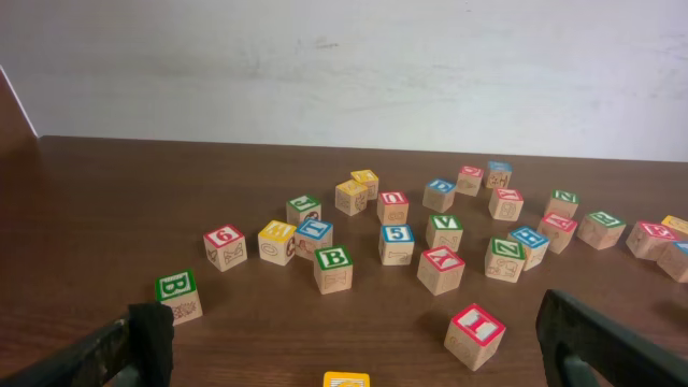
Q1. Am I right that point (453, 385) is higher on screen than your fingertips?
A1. No.

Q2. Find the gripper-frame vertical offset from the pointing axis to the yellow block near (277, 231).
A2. 119 millimeters down.

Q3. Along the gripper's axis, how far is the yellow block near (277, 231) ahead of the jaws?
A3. Roughly 232 millimeters.

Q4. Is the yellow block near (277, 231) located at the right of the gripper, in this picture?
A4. No

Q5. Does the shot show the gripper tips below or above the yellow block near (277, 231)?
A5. Below.

